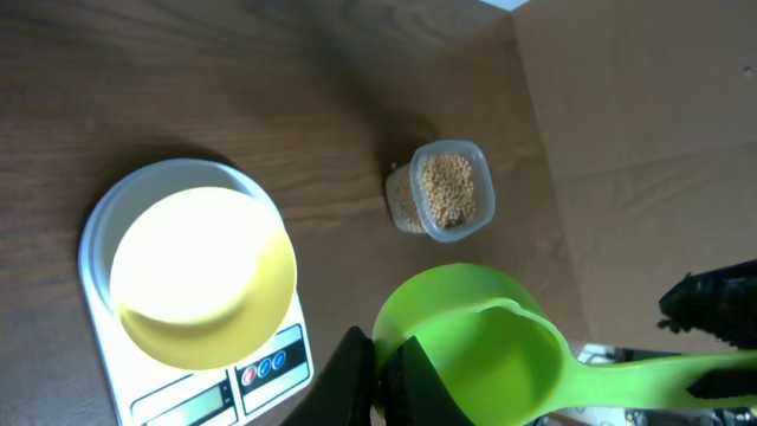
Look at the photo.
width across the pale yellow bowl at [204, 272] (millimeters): 117
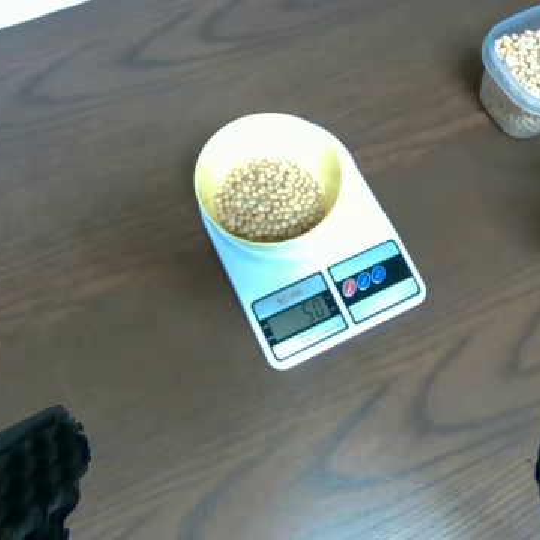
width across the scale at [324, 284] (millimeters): 149
